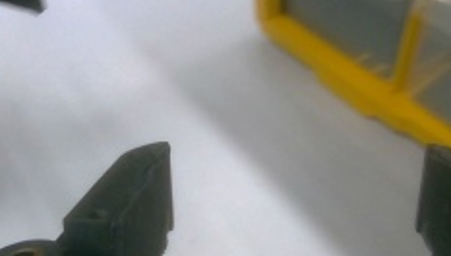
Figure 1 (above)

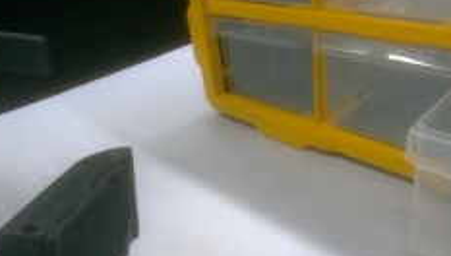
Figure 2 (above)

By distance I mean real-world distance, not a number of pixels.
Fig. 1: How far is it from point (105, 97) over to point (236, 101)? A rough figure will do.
10 centimeters

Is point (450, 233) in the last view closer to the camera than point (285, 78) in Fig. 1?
Yep

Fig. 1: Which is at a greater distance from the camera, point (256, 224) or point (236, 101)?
Point (236, 101)

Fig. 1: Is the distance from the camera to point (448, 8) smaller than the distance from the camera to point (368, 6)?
Yep

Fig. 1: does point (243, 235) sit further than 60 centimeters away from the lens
Nope

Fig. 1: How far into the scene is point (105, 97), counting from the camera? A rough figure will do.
33 centimeters

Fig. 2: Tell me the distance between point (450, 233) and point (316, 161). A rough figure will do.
16 centimeters

